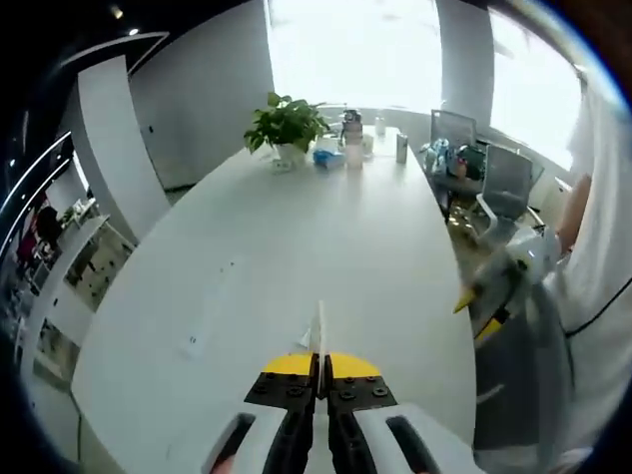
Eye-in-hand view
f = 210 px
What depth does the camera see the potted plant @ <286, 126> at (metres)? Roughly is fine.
It's about 0.80 m away.

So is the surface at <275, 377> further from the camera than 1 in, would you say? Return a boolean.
true

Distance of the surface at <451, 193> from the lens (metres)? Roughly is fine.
1.25 m, roughly.

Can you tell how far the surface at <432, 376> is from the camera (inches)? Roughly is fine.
11 in from the camera.

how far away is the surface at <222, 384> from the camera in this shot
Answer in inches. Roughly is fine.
Around 12 in.

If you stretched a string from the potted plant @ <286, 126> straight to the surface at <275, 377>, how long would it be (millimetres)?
My estimate is 907 mm.

